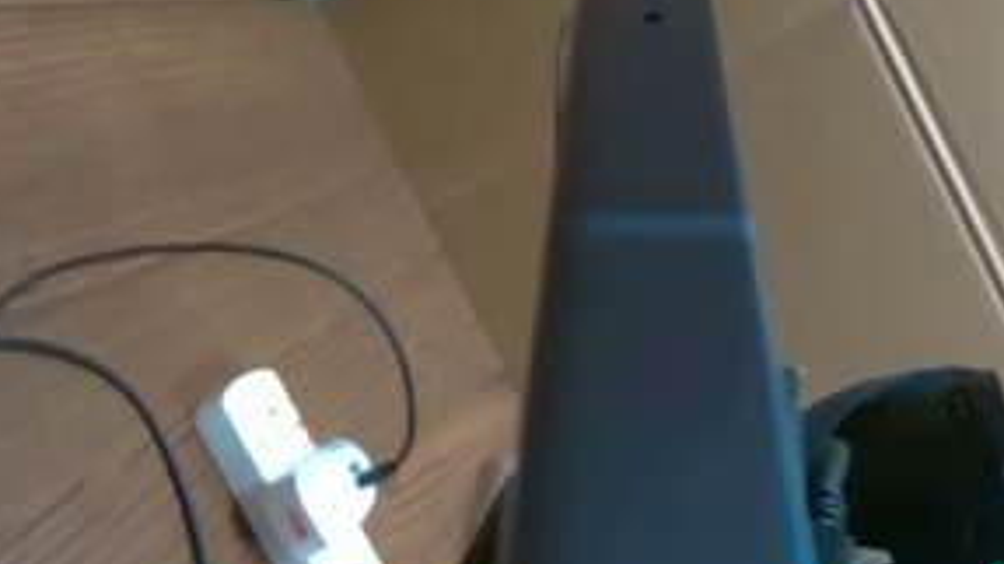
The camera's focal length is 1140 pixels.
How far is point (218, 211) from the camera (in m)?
0.762
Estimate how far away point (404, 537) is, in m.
0.784
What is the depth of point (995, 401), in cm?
26.6
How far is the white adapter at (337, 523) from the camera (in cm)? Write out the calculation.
Physical span ≈ 6.4 cm
Opposite edges: (273, 560), (374, 503)
Span in pixels = √((374 - 273)² + (560 - 503)²) = 116 px
Depth = focal length × physical span / span in pixels = 1140 × 6.4 / 116 = 62.9 cm
